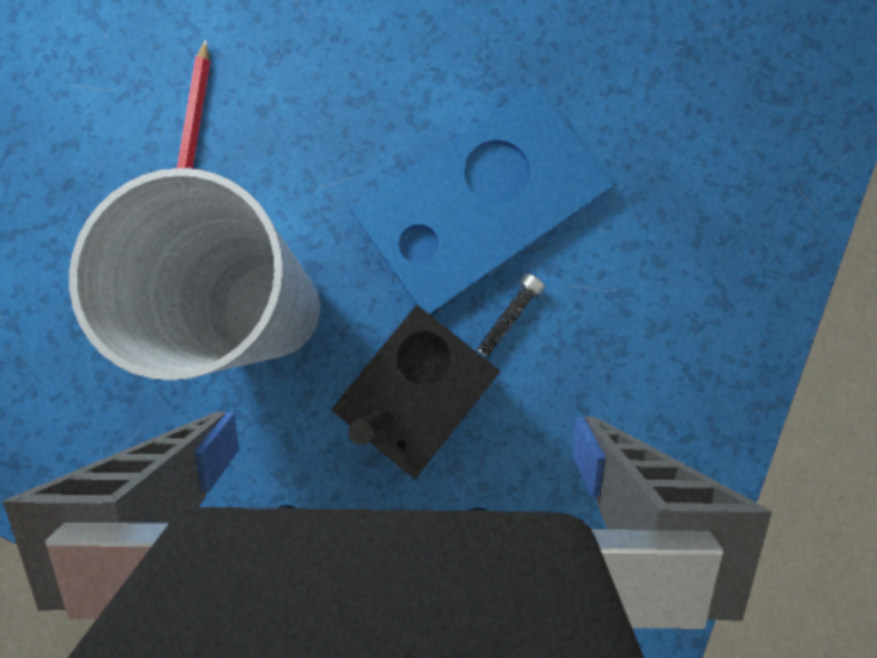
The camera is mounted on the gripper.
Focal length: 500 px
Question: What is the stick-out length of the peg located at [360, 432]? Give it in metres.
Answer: 0.06

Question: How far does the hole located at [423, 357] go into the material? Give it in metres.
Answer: 0.01

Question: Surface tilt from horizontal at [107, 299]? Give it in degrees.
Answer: 83

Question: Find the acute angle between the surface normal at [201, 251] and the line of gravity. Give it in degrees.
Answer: 83

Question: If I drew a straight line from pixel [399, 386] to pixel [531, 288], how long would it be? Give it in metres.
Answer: 0.11

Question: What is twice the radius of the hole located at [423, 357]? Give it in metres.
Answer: 0.03

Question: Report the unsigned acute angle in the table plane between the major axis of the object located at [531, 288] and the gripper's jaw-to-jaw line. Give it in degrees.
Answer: 54

